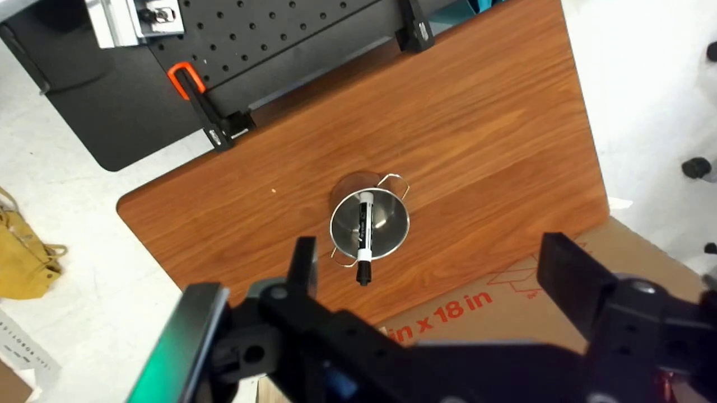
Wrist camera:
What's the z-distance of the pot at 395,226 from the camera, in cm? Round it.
Roughly 52 cm from the viewpoint.
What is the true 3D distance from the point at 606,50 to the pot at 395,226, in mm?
Close to 1282 mm.
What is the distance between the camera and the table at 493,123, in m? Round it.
That's 0.53 m.
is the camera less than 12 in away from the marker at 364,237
no
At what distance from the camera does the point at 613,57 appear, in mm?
About 1389 mm.
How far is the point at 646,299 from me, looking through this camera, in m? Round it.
The camera is 0.11 m from the point at 646,299.
